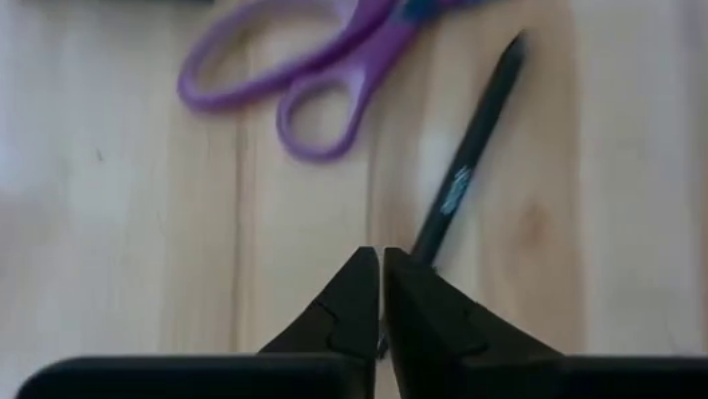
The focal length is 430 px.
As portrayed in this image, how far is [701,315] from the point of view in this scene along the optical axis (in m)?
0.17

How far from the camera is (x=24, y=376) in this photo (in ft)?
0.60

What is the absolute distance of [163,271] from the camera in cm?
18.2

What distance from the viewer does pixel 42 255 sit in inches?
7.25

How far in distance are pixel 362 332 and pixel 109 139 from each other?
0.555 feet

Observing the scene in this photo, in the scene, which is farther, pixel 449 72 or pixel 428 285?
pixel 449 72

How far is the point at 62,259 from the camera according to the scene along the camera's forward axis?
184 millimetres

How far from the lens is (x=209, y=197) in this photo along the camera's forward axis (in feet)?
0.60

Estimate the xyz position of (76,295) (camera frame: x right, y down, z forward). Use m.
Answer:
(-0.120, 0.041, 0.183)

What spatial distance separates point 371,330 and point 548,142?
143 millimetres

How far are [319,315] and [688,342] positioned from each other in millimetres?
174

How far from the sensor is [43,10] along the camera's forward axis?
19.0 centimetres

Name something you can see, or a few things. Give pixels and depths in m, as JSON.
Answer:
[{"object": "purple-handled scissors", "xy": [349, 59], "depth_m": 0.174}, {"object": "black pen", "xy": [467, 173], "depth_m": 0.176}]

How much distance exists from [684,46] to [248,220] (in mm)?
193

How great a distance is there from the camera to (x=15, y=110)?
0.19 m

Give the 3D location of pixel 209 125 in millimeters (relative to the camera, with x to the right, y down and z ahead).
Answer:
(-62, -32, 184)

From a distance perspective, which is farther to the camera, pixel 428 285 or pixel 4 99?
pixel 4 99
